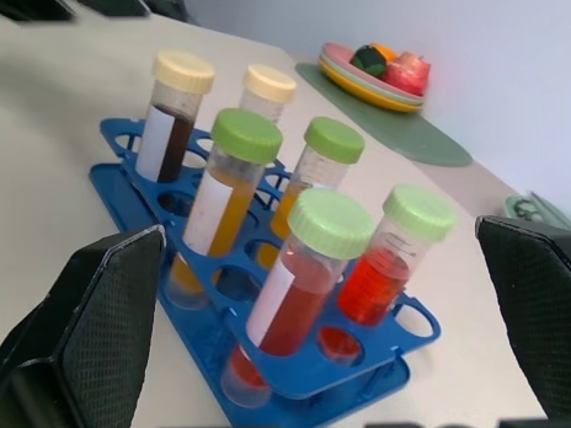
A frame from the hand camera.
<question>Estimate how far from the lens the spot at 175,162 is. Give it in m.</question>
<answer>Roughly 0.30 meters.</answer>
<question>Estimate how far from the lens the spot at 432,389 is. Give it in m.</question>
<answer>Roughly 0.31 meters.</answer>
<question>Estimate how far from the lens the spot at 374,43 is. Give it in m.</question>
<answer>Roughly 0.91 meters.</answer>
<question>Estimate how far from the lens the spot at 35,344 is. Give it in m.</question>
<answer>Roughly 0.06 meters.</answer>
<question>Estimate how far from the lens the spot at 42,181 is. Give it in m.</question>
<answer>Roughly 0.34 meters.</answer>
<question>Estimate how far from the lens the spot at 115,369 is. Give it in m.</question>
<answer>Roughly 0.07 meters.</answer>
